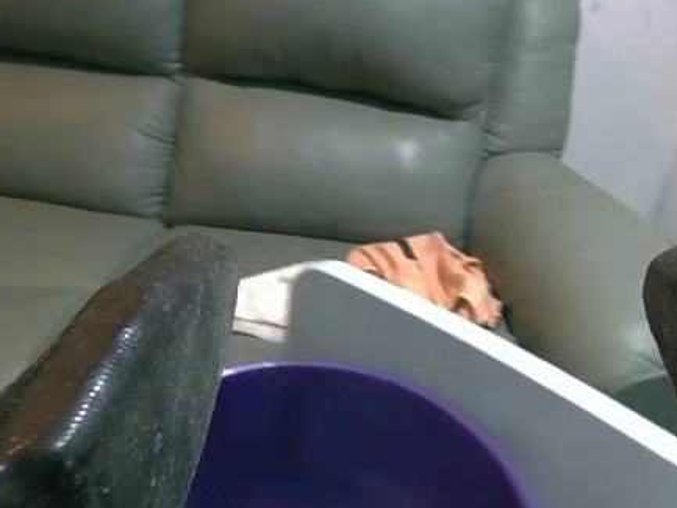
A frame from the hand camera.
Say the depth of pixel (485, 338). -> 46.5 centimetres.
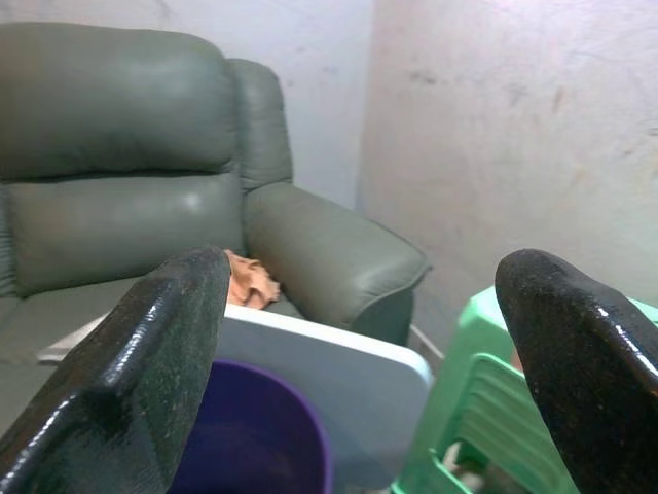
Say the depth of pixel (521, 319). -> 8.8 centimetres.
